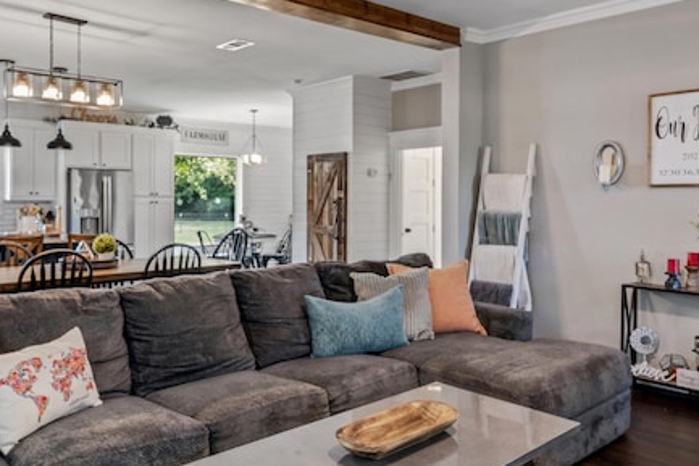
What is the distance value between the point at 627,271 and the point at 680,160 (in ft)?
2.90

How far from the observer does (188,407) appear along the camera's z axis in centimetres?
256

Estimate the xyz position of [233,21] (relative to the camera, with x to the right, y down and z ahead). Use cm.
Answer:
(-94, -171, 478)

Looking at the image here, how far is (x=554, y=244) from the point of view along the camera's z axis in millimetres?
4986

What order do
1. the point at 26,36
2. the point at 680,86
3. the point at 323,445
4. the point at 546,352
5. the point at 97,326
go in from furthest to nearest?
the point at 26,36 > the point at 680,86 > the point at 546,352 > the point at 97,326 > the point at 323,445

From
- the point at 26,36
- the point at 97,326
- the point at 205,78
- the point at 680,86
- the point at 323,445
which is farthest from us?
the point at 205,78

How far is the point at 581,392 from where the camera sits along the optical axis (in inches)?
122

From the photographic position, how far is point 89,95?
15.1 feet

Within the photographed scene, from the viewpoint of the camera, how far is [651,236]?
4451 mm

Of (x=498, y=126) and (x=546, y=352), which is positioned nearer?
(x=546, y=352)

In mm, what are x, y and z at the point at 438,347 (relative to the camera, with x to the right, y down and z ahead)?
(510, 658, 3524)

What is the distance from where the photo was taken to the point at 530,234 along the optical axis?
512cm

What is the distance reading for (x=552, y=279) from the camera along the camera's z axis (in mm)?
5001

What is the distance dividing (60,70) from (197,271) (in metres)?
3.37

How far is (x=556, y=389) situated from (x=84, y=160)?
24.2 feet

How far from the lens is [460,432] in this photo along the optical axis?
221cm

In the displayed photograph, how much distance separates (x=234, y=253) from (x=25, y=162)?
3159 mm

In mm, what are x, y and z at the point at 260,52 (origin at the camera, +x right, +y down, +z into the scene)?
(-862, -1754, 5763)

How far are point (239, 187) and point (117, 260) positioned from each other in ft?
19.7

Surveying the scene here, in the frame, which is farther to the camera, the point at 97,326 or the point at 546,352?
the point at 546,352

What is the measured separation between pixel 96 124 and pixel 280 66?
3506 millimetres

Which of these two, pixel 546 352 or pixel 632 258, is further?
pixel 632 258

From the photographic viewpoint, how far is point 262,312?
132 inches
